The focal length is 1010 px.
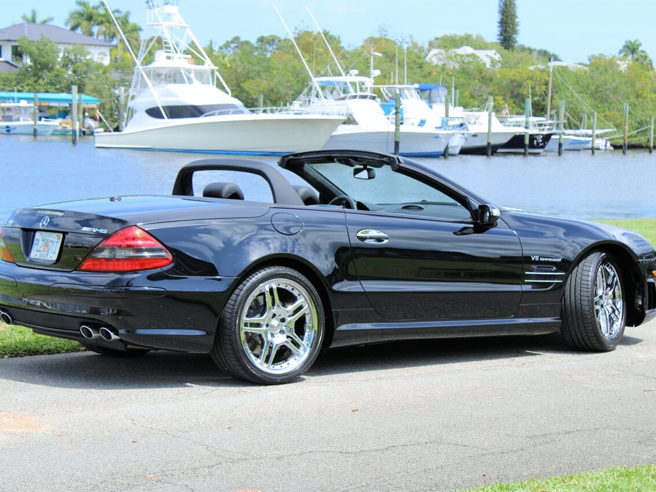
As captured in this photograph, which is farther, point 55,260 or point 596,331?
point 596,331

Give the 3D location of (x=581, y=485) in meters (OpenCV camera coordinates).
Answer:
(1.03, 0.97, 4.07)

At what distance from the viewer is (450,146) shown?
237 ft

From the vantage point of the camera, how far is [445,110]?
72.2 m

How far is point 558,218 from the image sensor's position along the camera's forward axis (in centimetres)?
741

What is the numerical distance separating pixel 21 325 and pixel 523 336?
4087 millimetres

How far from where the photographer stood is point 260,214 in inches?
235

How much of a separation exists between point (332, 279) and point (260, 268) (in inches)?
19.5

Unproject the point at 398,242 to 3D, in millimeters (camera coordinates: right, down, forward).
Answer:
(451, -24, 6410)

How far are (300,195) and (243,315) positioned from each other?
121cm

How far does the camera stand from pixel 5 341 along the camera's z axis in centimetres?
695

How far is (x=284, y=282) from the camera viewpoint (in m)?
5.90

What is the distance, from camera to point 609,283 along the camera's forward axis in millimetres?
7464

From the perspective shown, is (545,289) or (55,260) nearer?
(55,260)

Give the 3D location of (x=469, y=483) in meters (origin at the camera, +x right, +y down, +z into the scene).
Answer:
(0.59, 0.99, 4.21)

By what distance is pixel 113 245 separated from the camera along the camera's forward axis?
5.54 meters

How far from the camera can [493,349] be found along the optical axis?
7.47m

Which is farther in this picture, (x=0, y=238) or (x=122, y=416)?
(x=0, y=238)

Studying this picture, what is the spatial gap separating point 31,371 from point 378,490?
298 centimetres

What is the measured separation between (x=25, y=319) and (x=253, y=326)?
1325 millimetres

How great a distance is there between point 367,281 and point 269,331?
0.76 meters
